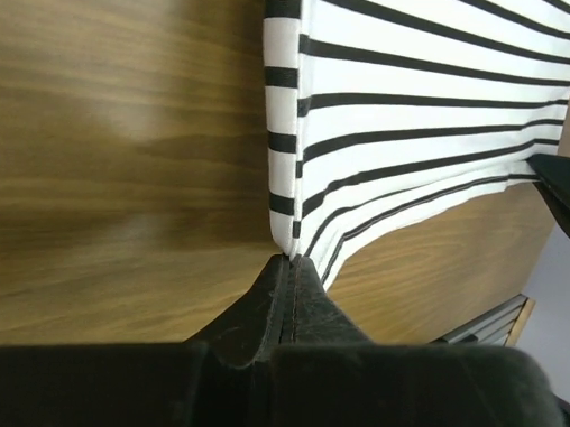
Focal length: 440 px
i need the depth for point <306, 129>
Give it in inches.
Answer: Around 7.0 in
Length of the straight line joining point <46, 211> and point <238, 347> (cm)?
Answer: Around 8.7 cm
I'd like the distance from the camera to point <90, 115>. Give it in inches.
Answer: Around 5.1 in
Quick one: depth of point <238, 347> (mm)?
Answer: Around 74 mm
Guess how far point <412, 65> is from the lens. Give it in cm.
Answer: Around 21.4 cm
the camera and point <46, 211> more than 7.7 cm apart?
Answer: Yes
